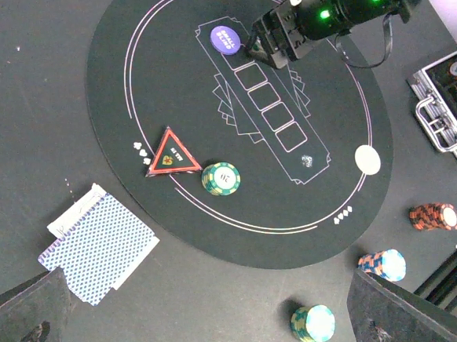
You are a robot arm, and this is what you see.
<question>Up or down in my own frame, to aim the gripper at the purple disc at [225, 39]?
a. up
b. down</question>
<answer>a. up</answer>
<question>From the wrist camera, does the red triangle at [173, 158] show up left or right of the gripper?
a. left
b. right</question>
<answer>a. left</answer>
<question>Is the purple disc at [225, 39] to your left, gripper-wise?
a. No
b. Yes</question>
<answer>a. No</answer>
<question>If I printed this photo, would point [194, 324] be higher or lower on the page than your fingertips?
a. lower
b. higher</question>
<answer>a. lower</answer>
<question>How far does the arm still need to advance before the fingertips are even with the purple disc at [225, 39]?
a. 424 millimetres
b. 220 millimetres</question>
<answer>a. 424 millimetres</answer>
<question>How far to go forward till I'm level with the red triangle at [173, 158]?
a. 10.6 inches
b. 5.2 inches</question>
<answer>a. 10.6 inches</answer>
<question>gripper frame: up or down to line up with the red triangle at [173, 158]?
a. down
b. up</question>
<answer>a. down</answer>
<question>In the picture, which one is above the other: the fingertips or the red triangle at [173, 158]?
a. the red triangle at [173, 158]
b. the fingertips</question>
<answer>a. the red triangle at [173, 158]</answer>
